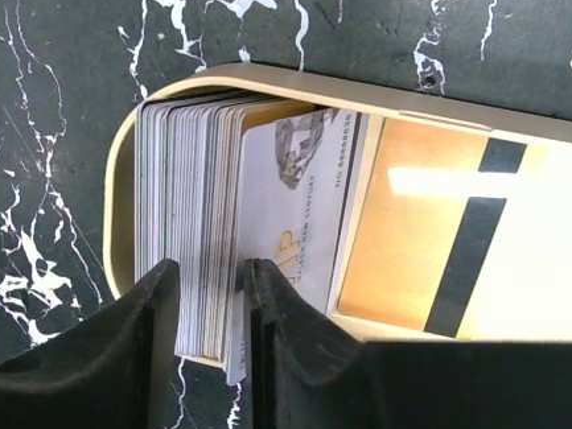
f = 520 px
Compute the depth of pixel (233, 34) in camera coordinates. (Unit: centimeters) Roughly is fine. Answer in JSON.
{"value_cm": 18}
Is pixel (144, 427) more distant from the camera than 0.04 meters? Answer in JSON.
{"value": true}
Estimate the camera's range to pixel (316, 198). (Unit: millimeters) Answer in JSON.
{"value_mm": 169}
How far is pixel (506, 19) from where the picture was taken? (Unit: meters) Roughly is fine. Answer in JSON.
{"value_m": 0.17}
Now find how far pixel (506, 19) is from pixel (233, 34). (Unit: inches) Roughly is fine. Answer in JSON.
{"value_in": 4}
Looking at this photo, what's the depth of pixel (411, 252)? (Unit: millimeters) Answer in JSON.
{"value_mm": 201}
